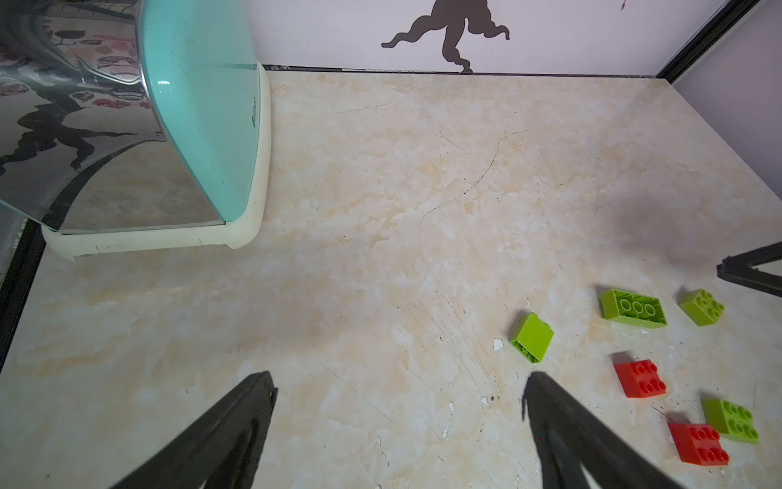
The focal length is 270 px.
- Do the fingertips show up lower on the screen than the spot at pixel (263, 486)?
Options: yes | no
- no
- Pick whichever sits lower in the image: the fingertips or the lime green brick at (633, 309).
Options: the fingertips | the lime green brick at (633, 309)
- the fingertips
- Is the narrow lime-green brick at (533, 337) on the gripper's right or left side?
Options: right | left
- right
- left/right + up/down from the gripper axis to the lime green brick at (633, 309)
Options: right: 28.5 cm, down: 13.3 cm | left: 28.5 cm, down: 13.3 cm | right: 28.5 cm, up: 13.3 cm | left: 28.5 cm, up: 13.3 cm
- right: 28.5 cm, down: 13.3 cm
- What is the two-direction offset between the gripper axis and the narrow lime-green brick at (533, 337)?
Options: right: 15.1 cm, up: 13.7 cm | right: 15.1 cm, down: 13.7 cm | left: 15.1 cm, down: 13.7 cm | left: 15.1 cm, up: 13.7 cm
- right: 15.1 cm, down: 13.7 cm
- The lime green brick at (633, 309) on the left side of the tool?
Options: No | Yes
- No
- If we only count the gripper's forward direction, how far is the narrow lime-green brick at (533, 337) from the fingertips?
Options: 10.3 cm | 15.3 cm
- 15.3 cm
